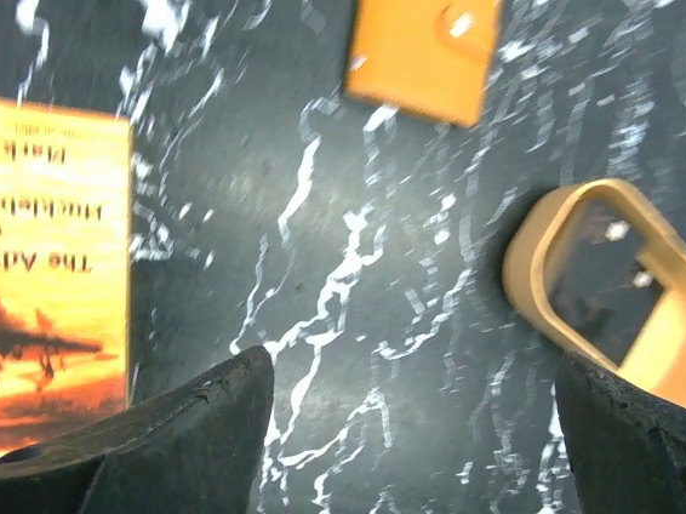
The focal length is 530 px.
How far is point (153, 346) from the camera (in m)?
0.278
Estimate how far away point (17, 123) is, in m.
0.227
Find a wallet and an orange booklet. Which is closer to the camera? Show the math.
Wallet: pixel (424, 41), depth ≈ 30.0 cm
Orange booklet: pixel (21, 166), depth ≈ 22.9 cm
Depths: 22.9 < 30.0
Answer: orange booklet
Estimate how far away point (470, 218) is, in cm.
34.3
